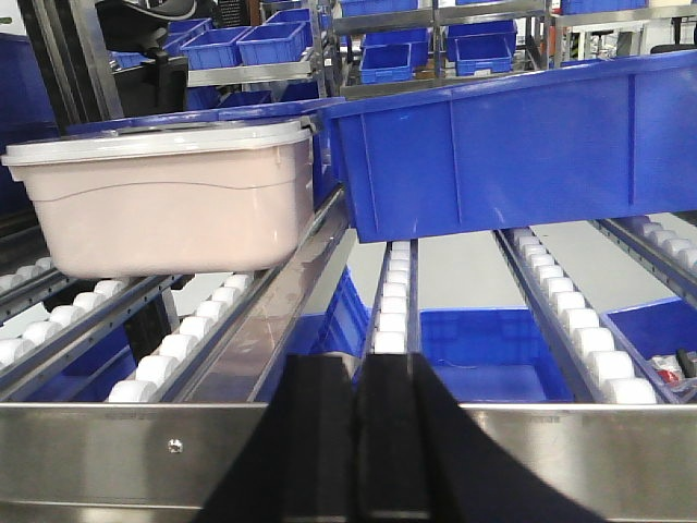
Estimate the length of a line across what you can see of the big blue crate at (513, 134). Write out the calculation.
Real span ≈ 16.7 cm
Edge pixels: (508, 78), (523, 226)
Span in pixels = √((523 − 508)² + (226 − 78)²) = 149 px
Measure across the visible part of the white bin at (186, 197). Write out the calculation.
Real span ≈ 28.8 cm
Edge pixels: (34, 205), (310, 192)
Span in pixels = √((310 − 34)² + (205 − 192)²) = 276 px
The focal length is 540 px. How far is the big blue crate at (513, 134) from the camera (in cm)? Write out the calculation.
Depth = focal length × real span / span in pixels = 540 × 16.7 / 149 = 60.5 cm
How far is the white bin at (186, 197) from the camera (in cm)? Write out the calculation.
Depth = focal length × real span / span in pixels = 540 × 28.8 / 276 = 56.3 cm
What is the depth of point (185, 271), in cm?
57.5
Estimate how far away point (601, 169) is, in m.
0.60
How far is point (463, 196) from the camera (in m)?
0.62
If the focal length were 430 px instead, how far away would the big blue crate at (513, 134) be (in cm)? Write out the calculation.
Depth = focal length × real span / span in pixels = 430 × 16.7 / 149 = 48.2 cm
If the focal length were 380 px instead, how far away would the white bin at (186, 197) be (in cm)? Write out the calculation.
Depth = focal length × real span / span in pixels = 380 × 28.8 / 276 = 39.7 cm
